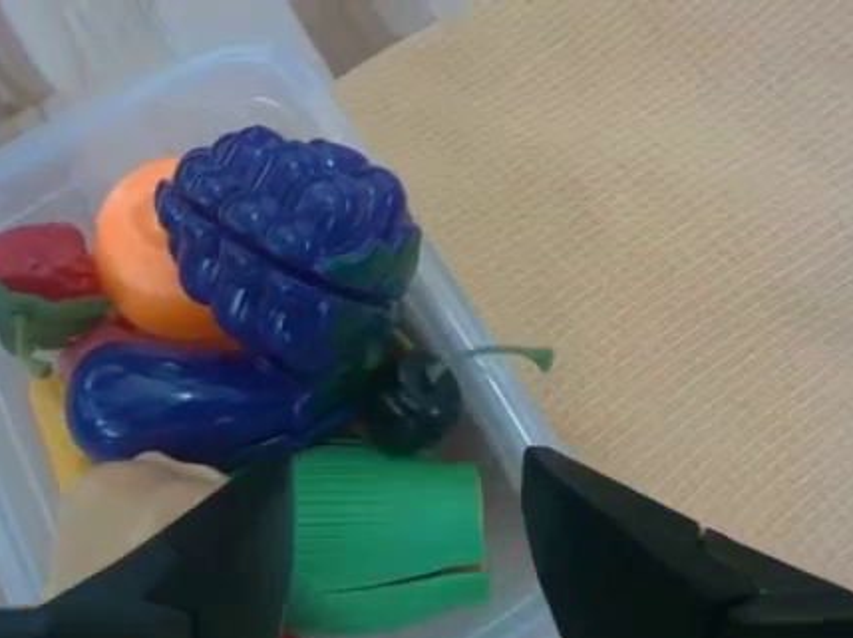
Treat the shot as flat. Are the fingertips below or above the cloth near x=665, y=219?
below
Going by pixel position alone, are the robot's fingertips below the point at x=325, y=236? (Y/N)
Y
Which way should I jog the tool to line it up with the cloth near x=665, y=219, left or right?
right
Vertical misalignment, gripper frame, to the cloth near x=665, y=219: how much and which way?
1.2 in up
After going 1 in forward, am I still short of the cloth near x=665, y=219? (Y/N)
Y
